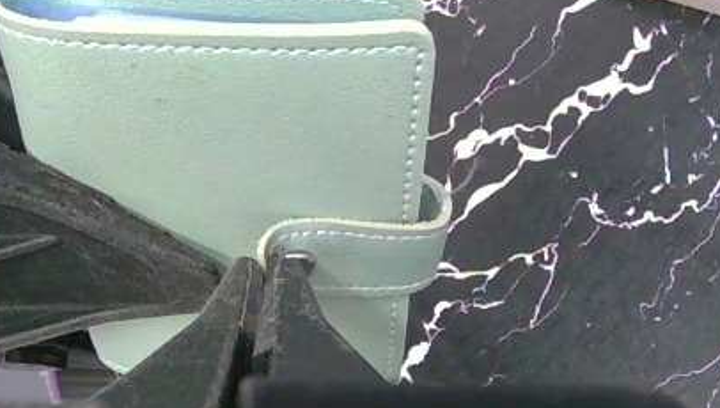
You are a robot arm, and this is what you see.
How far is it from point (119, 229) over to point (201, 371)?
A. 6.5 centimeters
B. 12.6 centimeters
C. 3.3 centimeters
A

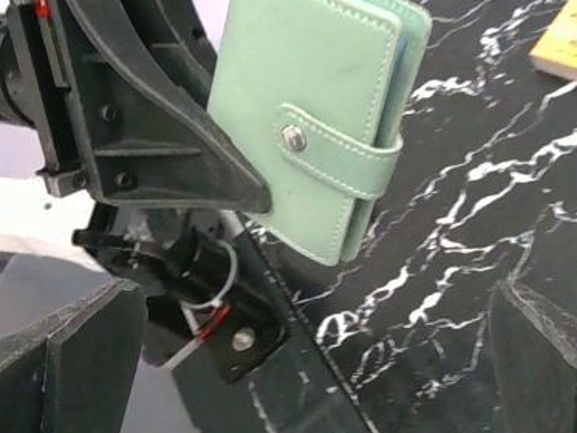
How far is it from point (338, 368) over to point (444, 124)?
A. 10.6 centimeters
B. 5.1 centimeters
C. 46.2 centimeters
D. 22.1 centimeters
D

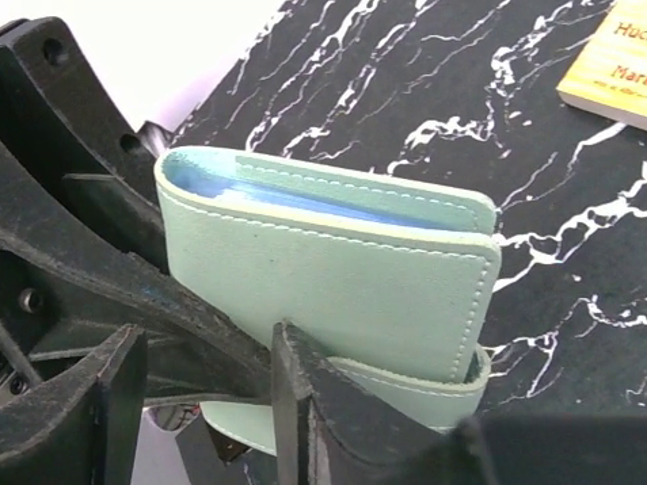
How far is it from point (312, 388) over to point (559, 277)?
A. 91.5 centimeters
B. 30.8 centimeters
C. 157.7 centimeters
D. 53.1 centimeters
B

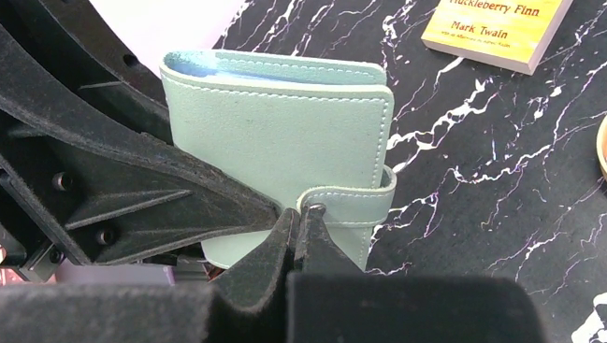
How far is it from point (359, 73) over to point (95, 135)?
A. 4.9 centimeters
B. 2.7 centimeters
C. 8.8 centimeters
C

